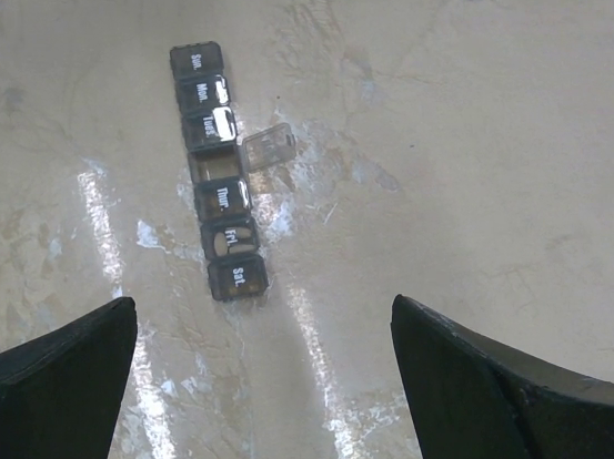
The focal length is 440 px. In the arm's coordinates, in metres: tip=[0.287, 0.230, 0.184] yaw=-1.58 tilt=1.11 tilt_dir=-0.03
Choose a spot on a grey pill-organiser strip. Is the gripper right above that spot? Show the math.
Grey pill-organiser strip: pixel (222, 197)
Where the gripper would land: (257, 332)
Gap right in the picture ≈ -0.026 m
Gap up in the picture ≈ 0.094 m
Picture right, in the arm's axes = (cos(yaw), sin(yaw)) = (cos(-1.58), sin(-1.58)) = (-0.009, -1.000)
Picture up, in the arm's axes = (-sin(yaw), cos(yaw)) = (1.000, -0.009)
Move = gap right × picture right + gap up × picture up = -0.026 × (-0.009, -1.000) + 0.094 × (1.000, -0.009) = (0.094, 0.025) m
New position = tip + move = (0.287, 0.230) + (0.094, 0.025) = (0.381, 0.255) m
Distance to move = √(0.094² + 0.025²) = 0.097 m
Lined up (within 0.02 m)? 0.097 ≥ 0.02, so no
